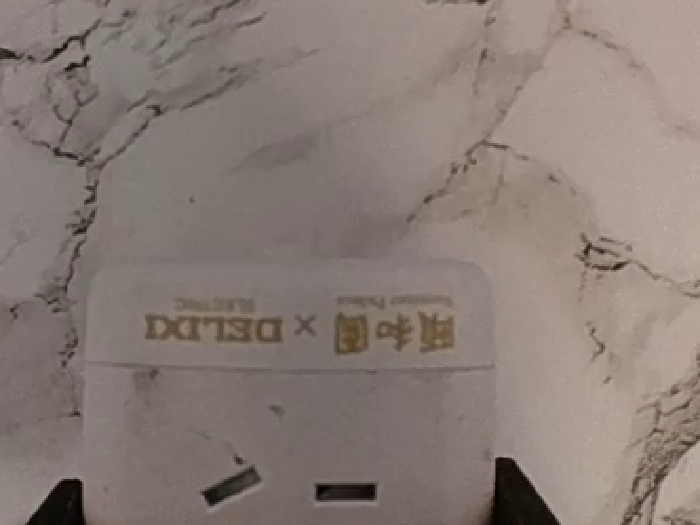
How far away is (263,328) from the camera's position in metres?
0.080

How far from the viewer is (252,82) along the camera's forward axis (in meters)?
0.147

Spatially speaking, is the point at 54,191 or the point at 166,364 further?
the point at 54,191

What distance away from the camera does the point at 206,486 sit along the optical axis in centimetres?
7.7

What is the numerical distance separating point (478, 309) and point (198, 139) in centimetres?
8.6

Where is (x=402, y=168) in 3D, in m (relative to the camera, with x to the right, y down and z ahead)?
(0.012, -0.021, 0.146)

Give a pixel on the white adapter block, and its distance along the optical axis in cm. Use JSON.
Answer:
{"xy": [286, 434], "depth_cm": 7.8}

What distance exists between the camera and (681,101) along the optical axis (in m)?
0.155

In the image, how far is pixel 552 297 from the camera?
145 millimetres

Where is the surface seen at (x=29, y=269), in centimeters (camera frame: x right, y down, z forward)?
(-7.2, 0.3, 13.7)

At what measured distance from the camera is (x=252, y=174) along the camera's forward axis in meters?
0.144

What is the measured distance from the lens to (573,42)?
0.155 metres

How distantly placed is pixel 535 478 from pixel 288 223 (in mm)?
80

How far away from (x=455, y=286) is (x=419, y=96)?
7.8 centimetres

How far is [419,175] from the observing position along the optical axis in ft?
0.481

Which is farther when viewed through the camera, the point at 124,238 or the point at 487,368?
the point at 124,238

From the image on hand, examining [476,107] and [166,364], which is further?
[476,107]
